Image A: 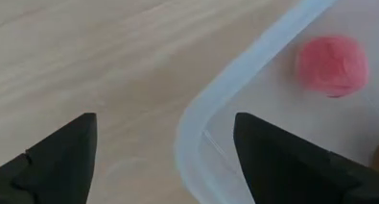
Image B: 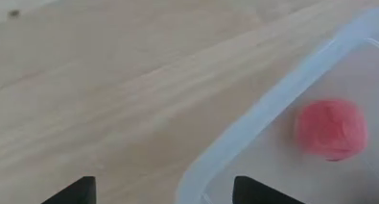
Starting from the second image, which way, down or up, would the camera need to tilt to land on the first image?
down
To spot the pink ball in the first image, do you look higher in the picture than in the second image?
yes
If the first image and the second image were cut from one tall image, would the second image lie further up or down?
up
